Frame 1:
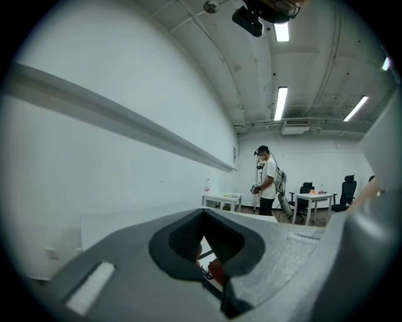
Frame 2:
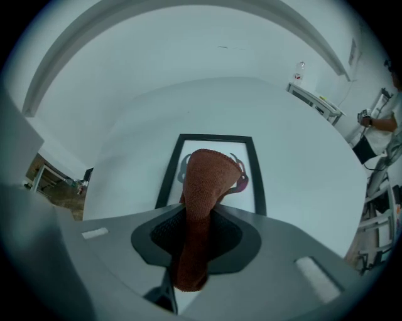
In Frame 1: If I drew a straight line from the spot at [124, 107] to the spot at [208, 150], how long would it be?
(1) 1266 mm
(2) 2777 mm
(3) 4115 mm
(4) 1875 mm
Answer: (1) 1266 mm
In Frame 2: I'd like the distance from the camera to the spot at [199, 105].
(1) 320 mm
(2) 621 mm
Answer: (1) 320 mm
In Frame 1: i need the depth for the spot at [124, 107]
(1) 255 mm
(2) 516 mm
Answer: (2) 516 mm
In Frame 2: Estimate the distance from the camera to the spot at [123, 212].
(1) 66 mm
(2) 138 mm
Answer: (2) 138 mm
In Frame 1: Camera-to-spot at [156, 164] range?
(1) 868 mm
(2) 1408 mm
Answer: (1) 868 mm
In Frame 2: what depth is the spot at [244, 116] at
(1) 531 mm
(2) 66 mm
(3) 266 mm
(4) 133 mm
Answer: (3) 266 mm
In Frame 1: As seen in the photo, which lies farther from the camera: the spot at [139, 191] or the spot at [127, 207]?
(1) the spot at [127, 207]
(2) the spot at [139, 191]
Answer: (2) the spot at [139, 191]
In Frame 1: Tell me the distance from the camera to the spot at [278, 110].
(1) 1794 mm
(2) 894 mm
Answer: (1) 1794 mm
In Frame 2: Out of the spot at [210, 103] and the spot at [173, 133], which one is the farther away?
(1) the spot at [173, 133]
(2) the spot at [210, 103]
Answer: (2) the spot at [210, 103]
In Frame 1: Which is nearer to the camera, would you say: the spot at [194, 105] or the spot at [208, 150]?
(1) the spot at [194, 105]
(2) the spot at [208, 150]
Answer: (1) the spot at [194, 105]
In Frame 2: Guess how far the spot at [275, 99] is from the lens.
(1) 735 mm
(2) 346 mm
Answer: (2) 346 mm
